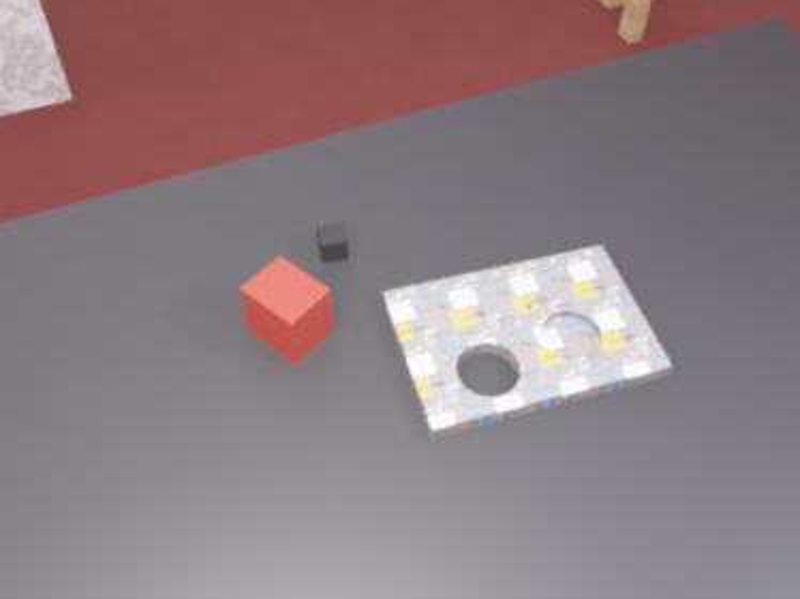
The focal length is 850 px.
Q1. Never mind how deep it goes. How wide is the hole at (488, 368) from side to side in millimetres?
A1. roughly 49 millimeters

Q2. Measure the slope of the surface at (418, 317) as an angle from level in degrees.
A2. roughly 0 degrees

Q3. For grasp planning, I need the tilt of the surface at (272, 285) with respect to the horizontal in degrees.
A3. roughly 0 degrees

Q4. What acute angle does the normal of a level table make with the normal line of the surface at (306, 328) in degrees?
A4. roughly 90 degrees

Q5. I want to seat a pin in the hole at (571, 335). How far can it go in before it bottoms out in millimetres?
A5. roughly 7 millimeters

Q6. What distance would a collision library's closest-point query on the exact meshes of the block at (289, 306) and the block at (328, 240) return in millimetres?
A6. roughly 46 millimeters

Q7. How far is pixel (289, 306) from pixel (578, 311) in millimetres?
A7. roughly 225 millimeters

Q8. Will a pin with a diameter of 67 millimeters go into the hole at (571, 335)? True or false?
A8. false

